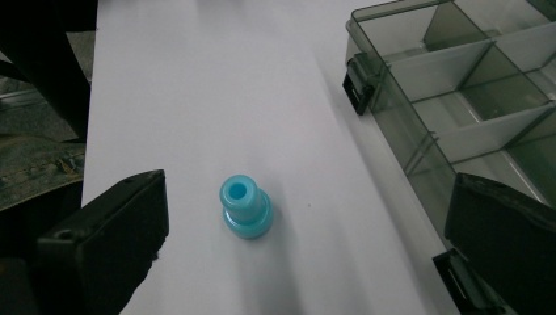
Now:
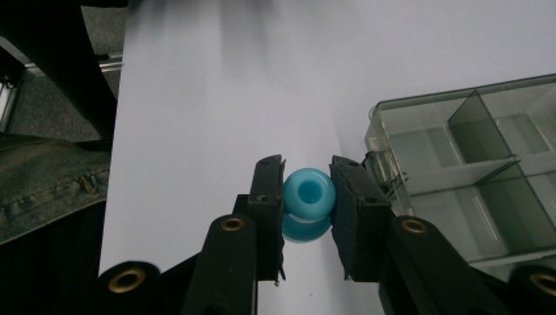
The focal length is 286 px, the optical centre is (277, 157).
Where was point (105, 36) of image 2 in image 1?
[82, 62]
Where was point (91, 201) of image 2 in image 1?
[69, 180]
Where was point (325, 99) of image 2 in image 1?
[303, 38]
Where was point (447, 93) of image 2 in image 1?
[419, 0]
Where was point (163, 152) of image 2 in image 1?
[142, 99]
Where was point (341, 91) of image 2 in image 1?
[318, 30]
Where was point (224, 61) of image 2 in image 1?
[200, 17]
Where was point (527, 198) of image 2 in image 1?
[509, 75]
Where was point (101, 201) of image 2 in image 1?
[80, 180]
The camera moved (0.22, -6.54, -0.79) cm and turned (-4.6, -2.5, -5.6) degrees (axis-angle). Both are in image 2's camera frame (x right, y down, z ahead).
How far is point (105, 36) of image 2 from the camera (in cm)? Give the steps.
Same point in image 1: (82, 62)
Lens distortion: small
Without the rotation = (82, 62) rotated by (4.6, 2.5, 5.6) degrees = (105, 21)
Disparity in y = 21 - 36 = -15 px
Pixels from centre = 21 - 157 = -136 px
Depth = (focal length * move down - pixels from centre * move ahead) / disparity = (286 * (-6.54) - (-136) * (-0.79)) / (-15) = (-1870.44 - 107.44) / (-15) = -1977.88 / (-15) = 131.9 cm
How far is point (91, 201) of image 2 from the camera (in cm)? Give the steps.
Same point in image 1: (69, 180)
Lens distortion: small
Without the rotation = (69, 180) rotated by (4.6, 2.5, 5.6) degrees = (87, 138)
Disparity in y = 138 - 201 = -63 px
Pixels from centre = 138 - 157 = -19 px
Depth = (focal length * move down - pixels from centre * move ahead) / disparity = (286 * (-6.54) - (-19) * (-0.79)) / (-63) = (-1870.44 - 15.01) / (-63) = -1885.45 / (-63) = 29.9 cm
